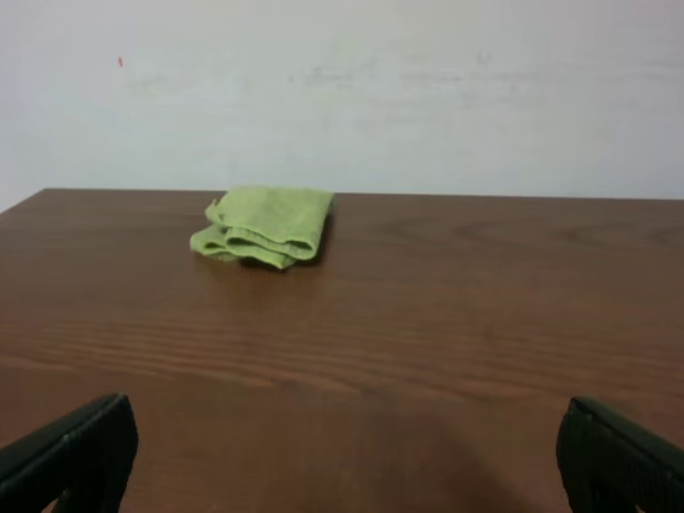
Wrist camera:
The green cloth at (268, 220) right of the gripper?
No

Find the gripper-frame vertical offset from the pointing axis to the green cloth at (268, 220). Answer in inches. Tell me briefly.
Move the gripper 4.1 in down.

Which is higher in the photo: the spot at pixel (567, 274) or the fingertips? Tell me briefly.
In the photo, the spot at pixel (567, 274) appears higher than the fingertips.

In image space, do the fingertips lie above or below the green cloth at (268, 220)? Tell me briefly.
The fingertips appear below the green cloth at (268, 220) in the photo.

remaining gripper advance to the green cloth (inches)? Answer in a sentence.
In the pointing direction, the distance still to close between the jaws and the green cloth is 14.9 in.

